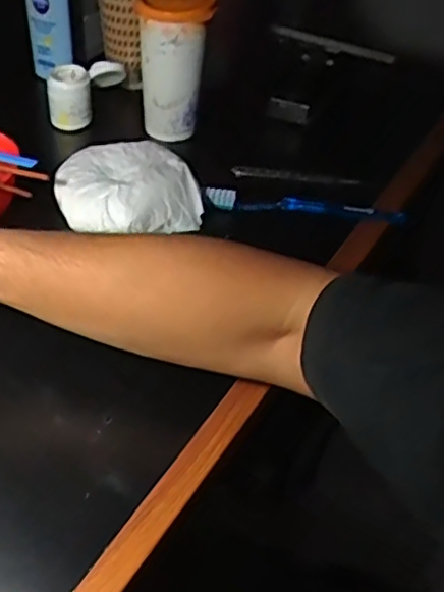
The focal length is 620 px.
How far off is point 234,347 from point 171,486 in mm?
99

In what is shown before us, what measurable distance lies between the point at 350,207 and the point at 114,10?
0.344m

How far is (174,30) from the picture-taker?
629 mm

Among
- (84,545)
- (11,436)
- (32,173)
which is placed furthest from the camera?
(32,173)

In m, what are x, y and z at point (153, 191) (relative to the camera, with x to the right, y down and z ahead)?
(-0.064, -0.089, 0.577)

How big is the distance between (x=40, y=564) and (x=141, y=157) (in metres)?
0.393

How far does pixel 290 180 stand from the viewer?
0.670 m

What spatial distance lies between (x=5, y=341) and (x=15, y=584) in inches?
8.14

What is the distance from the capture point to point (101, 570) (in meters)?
0.344

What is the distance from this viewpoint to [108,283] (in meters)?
0.392

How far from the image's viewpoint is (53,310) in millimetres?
410

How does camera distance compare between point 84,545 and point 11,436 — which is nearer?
point 84,545

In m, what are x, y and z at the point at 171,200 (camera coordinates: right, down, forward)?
(-0.048, -0.082, 0.586)

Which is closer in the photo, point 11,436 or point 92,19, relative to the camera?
point 11,436

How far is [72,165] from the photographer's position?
23.92 inches

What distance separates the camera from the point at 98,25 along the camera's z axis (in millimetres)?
787

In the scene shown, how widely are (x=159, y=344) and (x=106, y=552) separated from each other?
0.139 meters

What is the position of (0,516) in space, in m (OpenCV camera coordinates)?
(-0.143, 0.140, 0.368)

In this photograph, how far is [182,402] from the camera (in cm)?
48.3

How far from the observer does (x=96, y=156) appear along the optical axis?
62.0 cm

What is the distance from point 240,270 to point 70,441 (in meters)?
0.164

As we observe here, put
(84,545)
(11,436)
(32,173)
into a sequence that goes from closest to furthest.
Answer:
(84,545) → (11,436) → (32,173)

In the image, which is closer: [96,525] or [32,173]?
[96,525]
